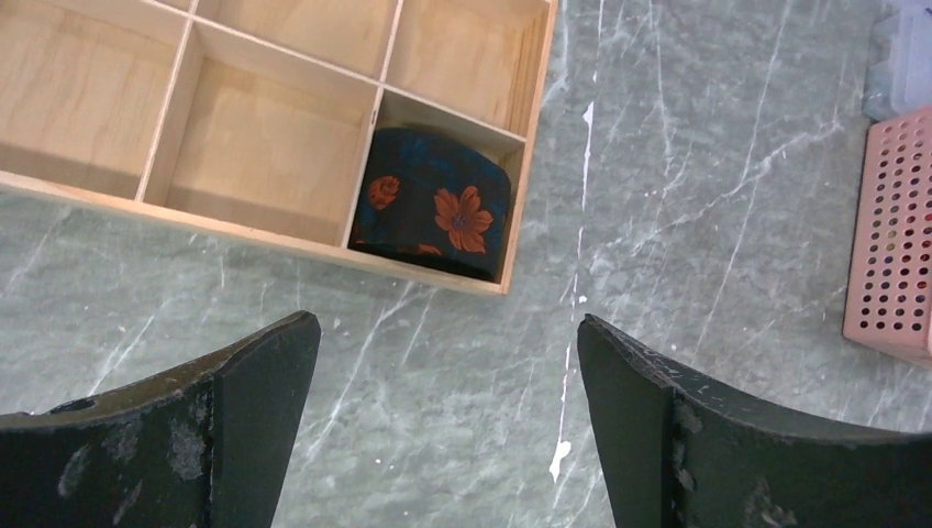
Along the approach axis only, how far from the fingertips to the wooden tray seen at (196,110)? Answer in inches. 7.3
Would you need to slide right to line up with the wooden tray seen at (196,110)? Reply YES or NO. NO
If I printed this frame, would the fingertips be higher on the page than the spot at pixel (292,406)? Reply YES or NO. YES
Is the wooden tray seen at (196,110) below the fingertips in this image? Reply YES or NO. NO
